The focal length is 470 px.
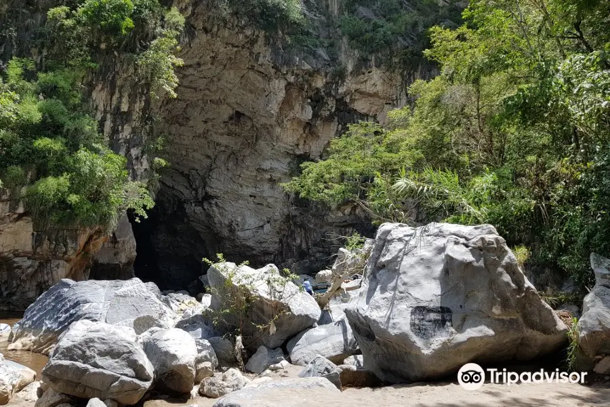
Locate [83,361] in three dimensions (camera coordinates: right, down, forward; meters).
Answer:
(-2.72, 1.94, 5.77)

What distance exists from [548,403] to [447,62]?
30.6 ft

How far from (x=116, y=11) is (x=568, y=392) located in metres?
15.2

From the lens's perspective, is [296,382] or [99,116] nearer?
[296,382]

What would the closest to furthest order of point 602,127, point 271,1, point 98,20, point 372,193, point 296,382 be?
point 296,382, point 602,127, point 372,193, point 98,20, point 271,1

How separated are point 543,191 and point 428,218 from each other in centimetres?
234

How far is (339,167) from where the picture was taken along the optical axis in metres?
12.6

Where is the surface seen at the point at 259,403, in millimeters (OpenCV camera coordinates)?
(-435, 1931, 4523)

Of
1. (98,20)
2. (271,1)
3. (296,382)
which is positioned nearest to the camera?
(296,382)

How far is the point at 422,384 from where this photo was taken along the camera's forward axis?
5.52 meters

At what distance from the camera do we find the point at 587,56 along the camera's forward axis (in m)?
7.01

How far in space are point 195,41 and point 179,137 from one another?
467cm

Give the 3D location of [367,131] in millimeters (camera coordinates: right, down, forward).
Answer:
(1879, -2187, 14219)

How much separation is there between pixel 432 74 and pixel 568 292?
15086 mm

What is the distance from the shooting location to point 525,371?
577cm

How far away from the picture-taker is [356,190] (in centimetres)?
1252

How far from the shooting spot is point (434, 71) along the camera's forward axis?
2066 centimetres

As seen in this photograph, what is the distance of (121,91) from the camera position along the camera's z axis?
1593cm

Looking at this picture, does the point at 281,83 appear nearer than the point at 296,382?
No

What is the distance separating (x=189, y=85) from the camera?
1967cm

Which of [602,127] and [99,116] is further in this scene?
[99,116]

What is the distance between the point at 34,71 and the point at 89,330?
11.5 meters

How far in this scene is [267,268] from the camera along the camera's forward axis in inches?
383
